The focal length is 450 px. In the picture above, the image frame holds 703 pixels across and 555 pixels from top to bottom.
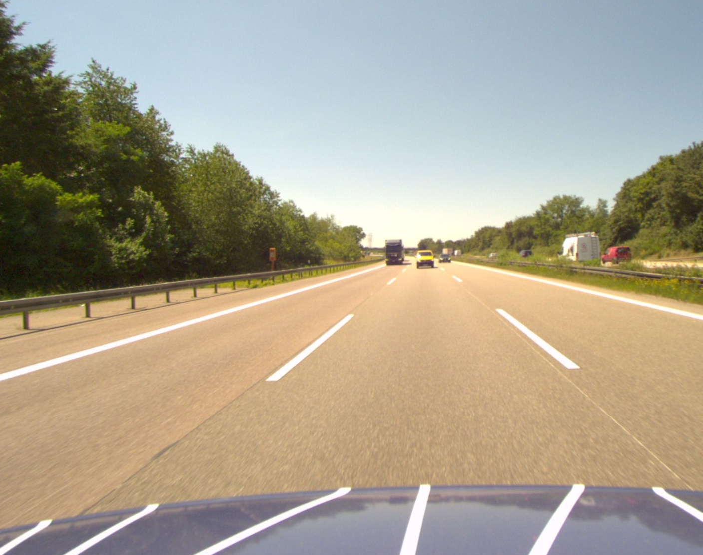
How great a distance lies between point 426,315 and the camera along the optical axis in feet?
38.8

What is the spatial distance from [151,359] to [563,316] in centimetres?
869

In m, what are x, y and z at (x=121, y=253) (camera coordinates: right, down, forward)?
(-10.90, -1.22, 24.47)

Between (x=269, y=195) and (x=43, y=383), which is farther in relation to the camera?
(x=269, y=195)

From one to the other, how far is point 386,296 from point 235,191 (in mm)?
21064

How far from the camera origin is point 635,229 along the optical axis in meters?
63.2

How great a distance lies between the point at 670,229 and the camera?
1974 inches

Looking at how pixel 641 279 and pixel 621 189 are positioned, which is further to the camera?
pixel 621 189

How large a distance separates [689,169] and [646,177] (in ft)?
61.0

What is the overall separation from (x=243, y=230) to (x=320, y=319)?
23576mm

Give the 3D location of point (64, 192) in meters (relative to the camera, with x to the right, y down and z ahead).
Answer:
(-12.99, -4.04, 23.59)

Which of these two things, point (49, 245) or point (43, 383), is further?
point (49, 245)

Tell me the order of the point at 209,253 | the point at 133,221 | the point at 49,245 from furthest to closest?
the point at 209,253 → the point at 133,221 → the point at 49,245

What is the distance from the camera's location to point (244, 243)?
41.4m

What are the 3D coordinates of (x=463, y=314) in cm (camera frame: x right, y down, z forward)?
(302, 97, 1164)

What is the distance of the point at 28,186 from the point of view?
1995cm

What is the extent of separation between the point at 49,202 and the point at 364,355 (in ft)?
63.5

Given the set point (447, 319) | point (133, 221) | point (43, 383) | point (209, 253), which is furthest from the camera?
point (209, 253)

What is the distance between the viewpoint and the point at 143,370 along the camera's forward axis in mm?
7654

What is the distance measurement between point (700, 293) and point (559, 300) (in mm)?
4068

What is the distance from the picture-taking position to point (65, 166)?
2654cm

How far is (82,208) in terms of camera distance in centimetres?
2265

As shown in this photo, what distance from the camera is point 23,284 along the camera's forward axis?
20.9 m
